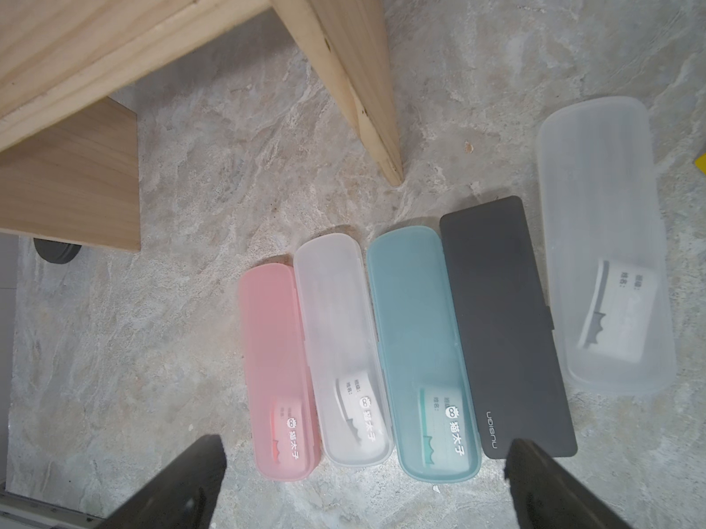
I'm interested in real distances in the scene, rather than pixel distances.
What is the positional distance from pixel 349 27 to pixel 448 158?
151 mm

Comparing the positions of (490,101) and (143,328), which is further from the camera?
(143,328)

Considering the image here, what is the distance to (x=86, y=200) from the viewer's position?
1.300ft

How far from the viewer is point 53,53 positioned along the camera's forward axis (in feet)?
0.524

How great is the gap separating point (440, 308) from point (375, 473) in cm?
17.0

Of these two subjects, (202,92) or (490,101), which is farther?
(202,92)

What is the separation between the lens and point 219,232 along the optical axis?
39.7 centimetres

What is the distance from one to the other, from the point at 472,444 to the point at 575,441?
0.078 m

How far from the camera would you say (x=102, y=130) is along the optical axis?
42.7 centimetres

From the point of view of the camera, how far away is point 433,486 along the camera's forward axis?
27.3cm

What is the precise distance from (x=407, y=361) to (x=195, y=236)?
1.040 feet

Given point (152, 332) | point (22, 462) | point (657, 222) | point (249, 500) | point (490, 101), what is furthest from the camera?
point (22, 462)

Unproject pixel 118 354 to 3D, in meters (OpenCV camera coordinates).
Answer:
(-0.343, 0.124, 0.446)

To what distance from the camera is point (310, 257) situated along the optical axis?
1.056 ft

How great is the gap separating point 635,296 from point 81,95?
1.231 ft

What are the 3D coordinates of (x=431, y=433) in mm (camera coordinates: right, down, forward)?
(72, 144, 264)

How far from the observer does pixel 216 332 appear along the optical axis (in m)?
0.384

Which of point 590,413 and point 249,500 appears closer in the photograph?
point 590,413

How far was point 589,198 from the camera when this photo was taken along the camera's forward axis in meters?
0.237

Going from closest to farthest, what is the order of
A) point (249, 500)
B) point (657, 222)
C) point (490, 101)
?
point (657, 222), point (490, 101), point (249, 500)

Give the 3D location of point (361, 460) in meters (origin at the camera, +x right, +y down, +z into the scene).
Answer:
(0.009, 0.183, 0.291)

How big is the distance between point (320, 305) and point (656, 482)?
0.315 meters

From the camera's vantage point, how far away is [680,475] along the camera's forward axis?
0.684 ft
